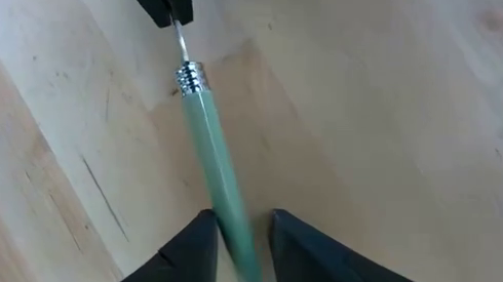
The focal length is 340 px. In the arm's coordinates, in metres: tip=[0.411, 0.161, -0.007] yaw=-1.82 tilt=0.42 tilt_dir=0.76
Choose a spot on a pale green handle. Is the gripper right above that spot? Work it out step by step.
Pale green handle: pixel (213, 142)
Spot straight below the gripper: (251, 227)
Error right in the picture ≈ -0.008 m
Error up in the picture ≈ 0.028 m
Picture right, in the arm's axes = (cos(yaw), sin(yaw)) = (cos(-1.82), sin(-1.82)) = (-0.247, -0.969)
Picture up, in the arm's axes = (-sin(yaw), cos(yaw)) = (0.969, -0.247)
Move = error right × picture right + error up × picture up = -0.008 × (-0.247, -0.969) + 0.028 × (0.969, -0.247) = (0.029, 0.001) m
Target = tip + move = (0.411, 0.161) + (0.029, 0.001) = (0.440, 0.162) m
Length of the move = √(0.029² + 0.001²) = 0.029 m
Lined up (within 0.02 m)? 0.029 ≥ 0.02, so no
